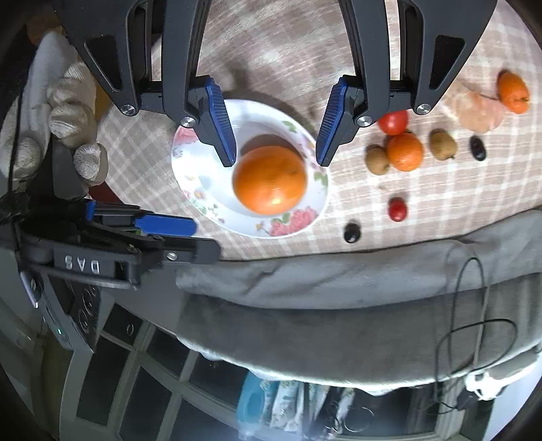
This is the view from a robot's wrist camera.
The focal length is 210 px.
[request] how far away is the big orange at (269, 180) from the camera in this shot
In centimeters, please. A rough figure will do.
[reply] Somewhere near 16 cm.
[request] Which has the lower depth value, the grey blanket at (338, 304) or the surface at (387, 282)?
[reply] The surface at (387, 282) is the nearer one.
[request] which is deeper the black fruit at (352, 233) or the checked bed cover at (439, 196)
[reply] The black fruit, it's more distant.
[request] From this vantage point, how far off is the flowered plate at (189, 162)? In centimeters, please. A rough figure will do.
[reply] 22 cm.
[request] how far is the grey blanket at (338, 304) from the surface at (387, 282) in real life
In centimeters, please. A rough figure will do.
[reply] Around 9 cm.
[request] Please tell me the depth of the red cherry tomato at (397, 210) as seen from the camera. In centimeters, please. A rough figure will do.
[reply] The depth is 21 cm.
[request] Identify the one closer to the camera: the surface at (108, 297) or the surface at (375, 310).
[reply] Going with the surface at (375, 310).
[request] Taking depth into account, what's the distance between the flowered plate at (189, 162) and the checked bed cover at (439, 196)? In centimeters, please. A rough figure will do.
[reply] About 30 cm.
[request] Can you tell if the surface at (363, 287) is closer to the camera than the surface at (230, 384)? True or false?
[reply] true
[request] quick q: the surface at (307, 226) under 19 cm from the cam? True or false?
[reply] false
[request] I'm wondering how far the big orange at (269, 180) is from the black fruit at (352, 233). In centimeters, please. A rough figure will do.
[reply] They're about 15 cm apart.
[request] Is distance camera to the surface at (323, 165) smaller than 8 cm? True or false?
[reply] false
